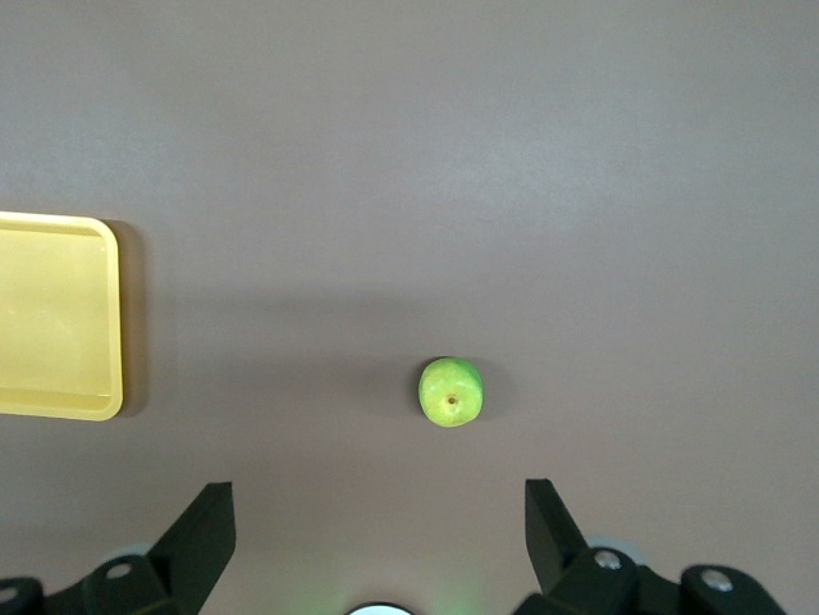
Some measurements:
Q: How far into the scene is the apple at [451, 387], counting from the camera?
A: 576 mm
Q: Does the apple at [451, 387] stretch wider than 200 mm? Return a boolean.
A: False
